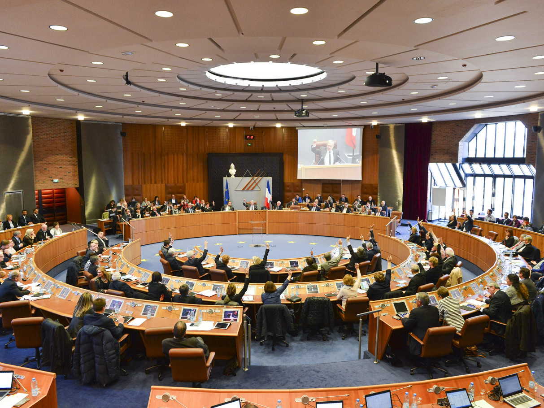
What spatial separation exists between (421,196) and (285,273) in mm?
11941

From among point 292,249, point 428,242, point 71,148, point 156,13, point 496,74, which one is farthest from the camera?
point 71,148

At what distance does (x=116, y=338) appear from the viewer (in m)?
5.29

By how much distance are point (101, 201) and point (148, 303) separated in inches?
506

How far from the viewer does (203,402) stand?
3.67 m

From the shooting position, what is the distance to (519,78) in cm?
805

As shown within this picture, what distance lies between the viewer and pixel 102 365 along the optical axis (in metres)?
5.04

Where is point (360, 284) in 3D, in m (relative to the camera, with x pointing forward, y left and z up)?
(7.52, -1.70, -1.55)

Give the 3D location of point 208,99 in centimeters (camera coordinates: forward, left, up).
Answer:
(1202, 195, 320)

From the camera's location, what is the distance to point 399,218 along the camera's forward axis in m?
17.3

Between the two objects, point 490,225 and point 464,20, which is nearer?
point 464,20

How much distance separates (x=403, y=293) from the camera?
7.30 meters

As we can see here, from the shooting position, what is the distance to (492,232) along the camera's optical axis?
12544 mm

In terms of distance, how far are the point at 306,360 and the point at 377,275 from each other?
1.97 metres

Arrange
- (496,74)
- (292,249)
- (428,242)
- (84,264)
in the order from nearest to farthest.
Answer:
(496,74) < (84,264) < (428,242) < (292,249)

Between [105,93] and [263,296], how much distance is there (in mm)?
7390

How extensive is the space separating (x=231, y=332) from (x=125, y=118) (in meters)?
13.1

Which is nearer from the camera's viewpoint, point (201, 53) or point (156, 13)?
point (156, 13)

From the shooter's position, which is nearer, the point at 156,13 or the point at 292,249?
the point at 156,13

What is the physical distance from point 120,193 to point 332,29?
1555cm

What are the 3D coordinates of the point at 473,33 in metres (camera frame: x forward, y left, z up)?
(4.97, -2.55, 2.15)

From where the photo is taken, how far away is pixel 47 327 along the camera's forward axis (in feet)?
17.0

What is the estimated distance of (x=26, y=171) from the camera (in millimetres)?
14810
